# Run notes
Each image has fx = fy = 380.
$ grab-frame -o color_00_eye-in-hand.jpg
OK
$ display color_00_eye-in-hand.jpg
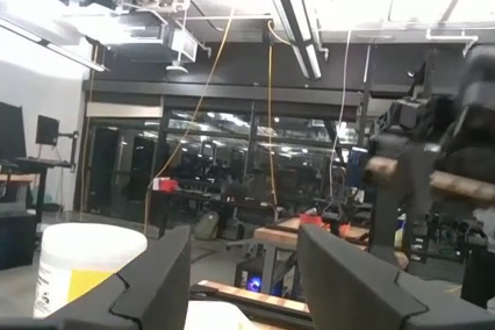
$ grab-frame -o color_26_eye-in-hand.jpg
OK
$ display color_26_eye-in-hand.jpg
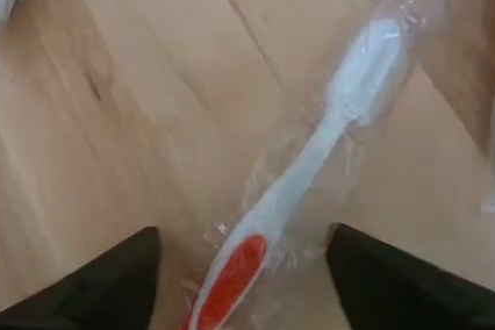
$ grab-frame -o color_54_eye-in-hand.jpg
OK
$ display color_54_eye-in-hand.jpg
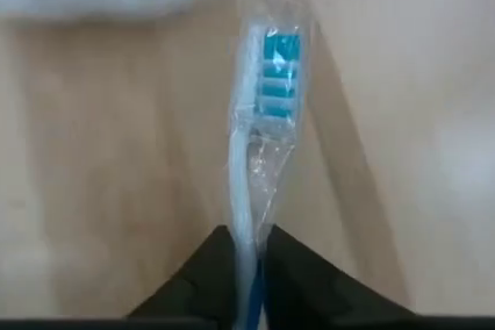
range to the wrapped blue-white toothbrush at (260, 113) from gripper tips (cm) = 3.8
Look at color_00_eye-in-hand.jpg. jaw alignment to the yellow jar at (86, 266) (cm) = 13.1 left / 14.6 down
